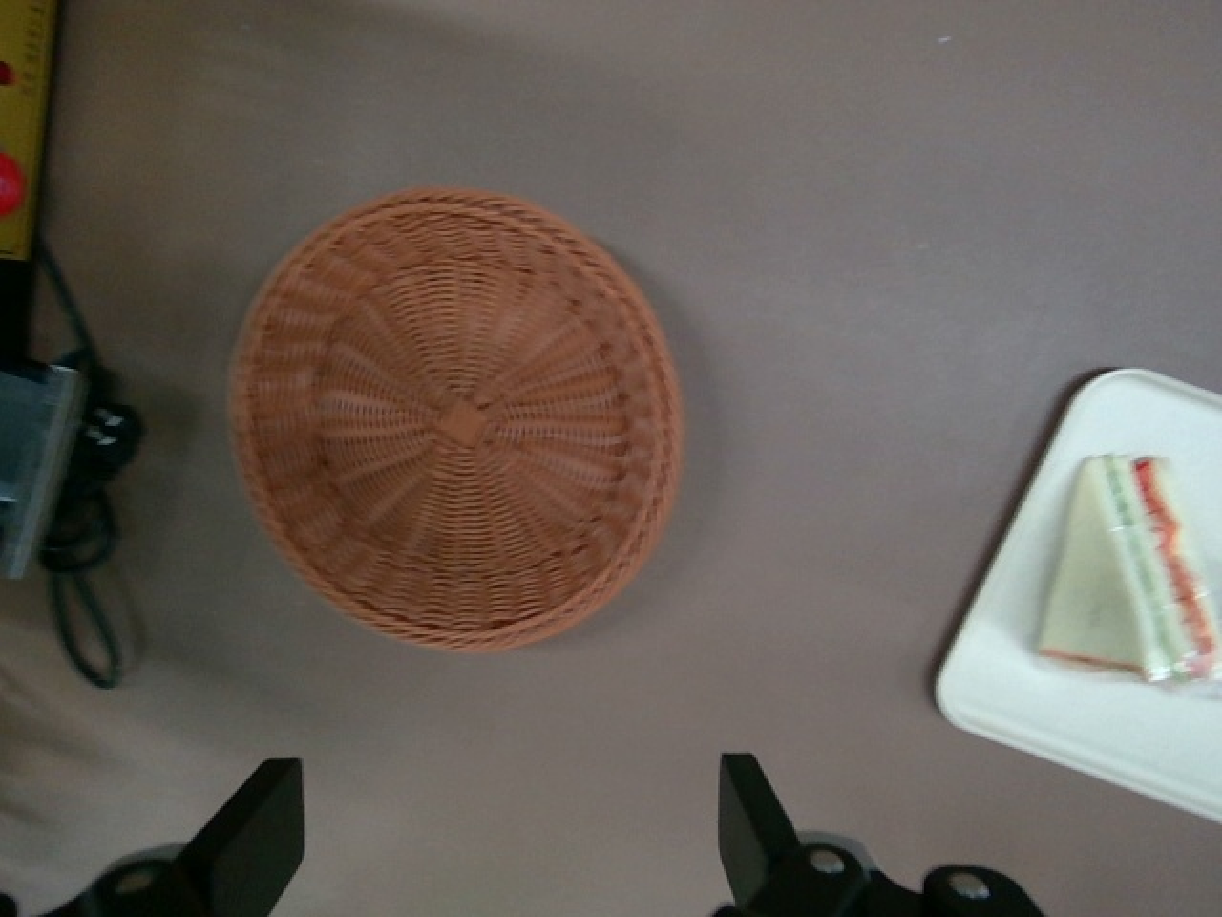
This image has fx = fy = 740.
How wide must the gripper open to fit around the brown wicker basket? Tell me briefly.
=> I'd say 11.3 in.
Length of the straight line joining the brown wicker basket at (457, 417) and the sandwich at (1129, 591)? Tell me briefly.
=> My estimate is 17.1 in.
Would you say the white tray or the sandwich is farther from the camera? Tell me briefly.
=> I'd go with the white tray.
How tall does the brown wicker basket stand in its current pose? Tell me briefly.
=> It stands 2.3 in high.
